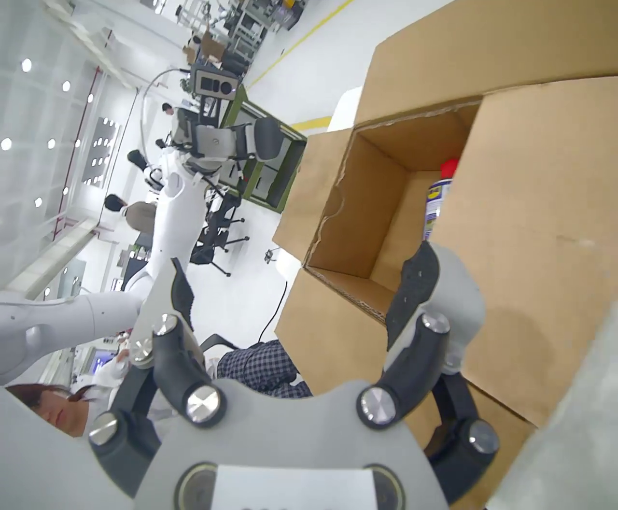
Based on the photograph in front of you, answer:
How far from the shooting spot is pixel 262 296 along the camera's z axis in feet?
6.691

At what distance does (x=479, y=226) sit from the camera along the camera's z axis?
0.177 meters

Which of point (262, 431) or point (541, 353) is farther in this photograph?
point (541, 353)

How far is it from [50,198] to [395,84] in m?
7.658

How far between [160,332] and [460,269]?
10.7 cm

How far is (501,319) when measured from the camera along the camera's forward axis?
6.04 inches

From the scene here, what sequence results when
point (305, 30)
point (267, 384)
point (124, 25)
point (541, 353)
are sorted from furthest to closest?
point (124, 25) → point (305, 30) → point (267, 384) → point (541, 353)

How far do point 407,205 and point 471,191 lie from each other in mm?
235

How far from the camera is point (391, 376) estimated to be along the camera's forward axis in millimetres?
65

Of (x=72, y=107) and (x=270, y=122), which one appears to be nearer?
(x=270, y=122)

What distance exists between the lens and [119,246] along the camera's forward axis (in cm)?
534.4

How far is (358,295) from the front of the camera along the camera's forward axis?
0.962ft

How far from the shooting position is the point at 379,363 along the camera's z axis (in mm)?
220

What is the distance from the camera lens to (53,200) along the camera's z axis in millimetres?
5069

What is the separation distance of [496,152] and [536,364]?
6.24 inches

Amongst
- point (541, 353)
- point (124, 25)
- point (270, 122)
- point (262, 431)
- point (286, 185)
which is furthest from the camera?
point (124, 25)

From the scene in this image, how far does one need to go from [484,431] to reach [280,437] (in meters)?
0.059

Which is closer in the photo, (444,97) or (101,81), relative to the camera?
(444,97)

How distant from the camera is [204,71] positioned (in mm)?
310

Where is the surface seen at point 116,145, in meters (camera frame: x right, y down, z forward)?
(-4.382, -2.410, 5.321)

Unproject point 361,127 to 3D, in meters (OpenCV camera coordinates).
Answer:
(0.092, -0.176, 0.337)

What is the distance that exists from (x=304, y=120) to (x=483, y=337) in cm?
250.2

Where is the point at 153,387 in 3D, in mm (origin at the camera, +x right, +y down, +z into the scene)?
(-50, 48, 75)
